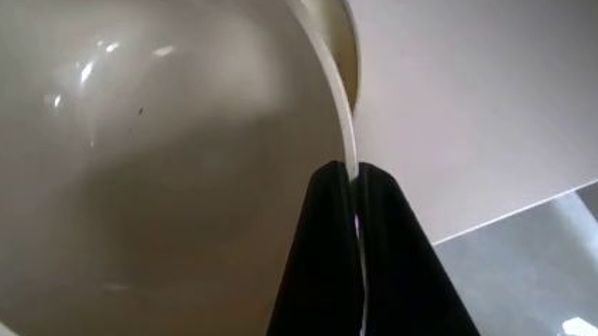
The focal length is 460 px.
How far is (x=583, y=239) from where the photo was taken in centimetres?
57.4

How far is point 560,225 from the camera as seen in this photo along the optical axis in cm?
57.8

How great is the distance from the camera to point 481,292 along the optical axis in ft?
1.991

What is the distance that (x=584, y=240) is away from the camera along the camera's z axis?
0.574 meters

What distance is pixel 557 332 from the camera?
589 millimetres

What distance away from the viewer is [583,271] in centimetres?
57.7

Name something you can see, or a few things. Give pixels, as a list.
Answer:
- bowl (108, 177)

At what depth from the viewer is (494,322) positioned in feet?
1.986
